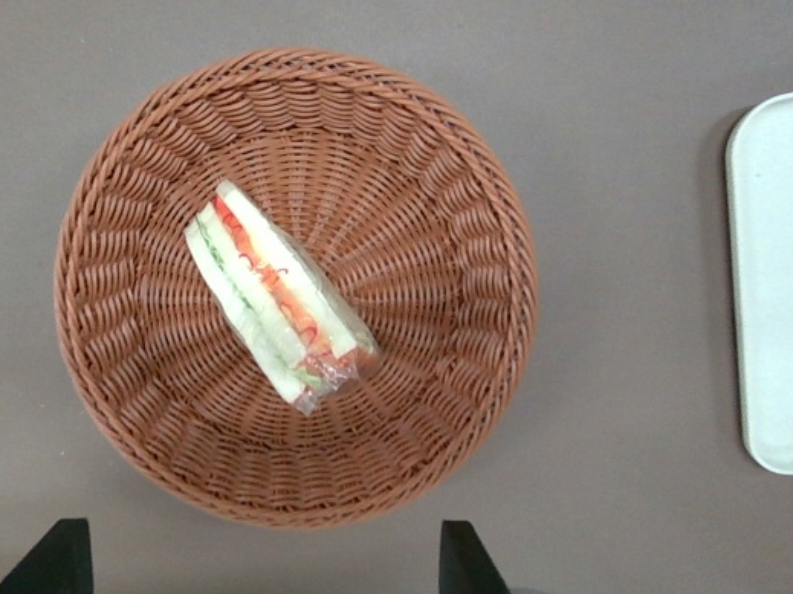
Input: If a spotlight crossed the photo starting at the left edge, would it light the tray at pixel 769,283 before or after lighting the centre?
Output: after
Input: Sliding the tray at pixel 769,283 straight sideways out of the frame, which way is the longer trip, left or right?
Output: left
